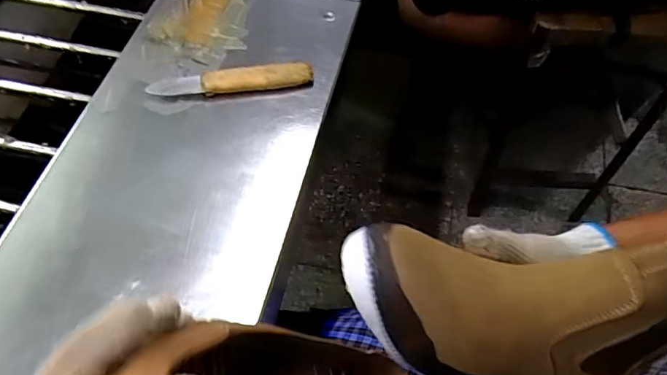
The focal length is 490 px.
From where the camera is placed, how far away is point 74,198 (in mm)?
444

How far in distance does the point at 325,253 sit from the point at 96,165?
2.509 feet

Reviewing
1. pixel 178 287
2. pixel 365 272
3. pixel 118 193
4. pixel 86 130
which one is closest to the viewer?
pixel 365 272

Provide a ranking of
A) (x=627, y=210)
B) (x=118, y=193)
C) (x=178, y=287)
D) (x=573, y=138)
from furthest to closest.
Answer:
(x=573, y=138), (x=627, y=210), (x=118, y=193), (x=178, y=287)

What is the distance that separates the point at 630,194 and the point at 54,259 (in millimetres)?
1297

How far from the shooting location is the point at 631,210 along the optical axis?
1231mm

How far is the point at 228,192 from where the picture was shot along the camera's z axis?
0.447m

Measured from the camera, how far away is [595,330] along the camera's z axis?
31.1 centimetres

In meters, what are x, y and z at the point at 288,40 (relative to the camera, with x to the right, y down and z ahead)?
(-0.049, -0.164, 0.556)

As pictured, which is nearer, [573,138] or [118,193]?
[118,193]

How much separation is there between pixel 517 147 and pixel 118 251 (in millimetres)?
1211

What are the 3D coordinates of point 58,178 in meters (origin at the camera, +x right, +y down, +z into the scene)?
(-0.249, -0.008, 0.461)

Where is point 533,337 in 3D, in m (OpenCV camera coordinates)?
(0.128, 0.096, 0.305)

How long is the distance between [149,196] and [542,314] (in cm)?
33.6

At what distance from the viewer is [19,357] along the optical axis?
370 millimetres

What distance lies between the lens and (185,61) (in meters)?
0.538

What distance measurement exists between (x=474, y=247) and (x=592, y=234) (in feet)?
0.424

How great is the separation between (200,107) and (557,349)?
0.390m

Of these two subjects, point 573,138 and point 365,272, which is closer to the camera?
point 365,272

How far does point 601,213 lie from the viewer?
3.994ft

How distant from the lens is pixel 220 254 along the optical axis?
0.415 m

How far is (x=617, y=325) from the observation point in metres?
0.310
